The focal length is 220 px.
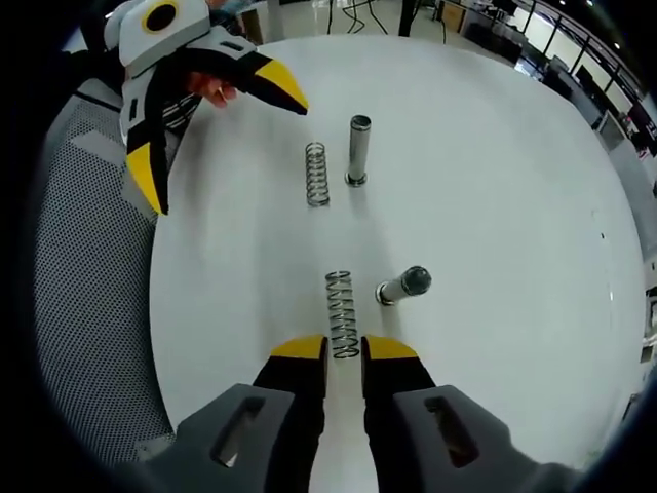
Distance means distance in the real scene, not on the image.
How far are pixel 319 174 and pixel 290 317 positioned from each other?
105 millimetres

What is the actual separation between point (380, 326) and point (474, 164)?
0.167 meters

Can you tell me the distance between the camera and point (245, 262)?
0.461 feet

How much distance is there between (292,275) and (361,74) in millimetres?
260

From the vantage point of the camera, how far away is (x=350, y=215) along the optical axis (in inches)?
5.89

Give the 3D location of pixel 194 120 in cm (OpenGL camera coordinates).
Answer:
(-18.4, 15.9, -20.5)

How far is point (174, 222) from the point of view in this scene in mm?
155

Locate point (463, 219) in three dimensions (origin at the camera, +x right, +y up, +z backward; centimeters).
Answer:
(9.8, 1.8, -14.7)

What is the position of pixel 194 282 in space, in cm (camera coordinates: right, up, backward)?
(-10.6, -3.0, -13.6)

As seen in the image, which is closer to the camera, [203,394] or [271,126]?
[203,394]

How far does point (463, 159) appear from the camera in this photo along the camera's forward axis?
167mm

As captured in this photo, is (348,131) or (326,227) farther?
(348,131)

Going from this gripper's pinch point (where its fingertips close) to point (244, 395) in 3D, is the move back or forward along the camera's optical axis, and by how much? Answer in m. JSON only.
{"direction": "back", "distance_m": 0.072}

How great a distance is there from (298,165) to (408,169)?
0.291 ft

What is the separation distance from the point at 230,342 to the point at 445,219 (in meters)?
0.175

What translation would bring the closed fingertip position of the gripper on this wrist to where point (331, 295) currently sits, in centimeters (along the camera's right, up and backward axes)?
(-0.7, 2.9, -0.6)

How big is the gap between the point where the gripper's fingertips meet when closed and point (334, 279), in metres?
0.040

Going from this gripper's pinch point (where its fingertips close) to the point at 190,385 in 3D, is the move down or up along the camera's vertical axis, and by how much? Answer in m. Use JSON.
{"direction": "down", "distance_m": 0.046}

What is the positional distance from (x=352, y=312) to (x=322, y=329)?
0.021 m

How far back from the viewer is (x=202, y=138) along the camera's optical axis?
0.622 feet

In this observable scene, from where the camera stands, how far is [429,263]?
137 mm

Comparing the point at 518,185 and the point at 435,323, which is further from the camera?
the point at 518,185

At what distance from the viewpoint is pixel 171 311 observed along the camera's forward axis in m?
0.128

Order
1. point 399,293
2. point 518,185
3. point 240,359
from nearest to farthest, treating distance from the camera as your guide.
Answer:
point 399,293, point 240,359, point 518,185

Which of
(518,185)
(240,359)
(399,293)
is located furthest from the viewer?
(518,185)

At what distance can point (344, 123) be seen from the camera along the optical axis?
0.182 m

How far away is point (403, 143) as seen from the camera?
17.3 centimetres
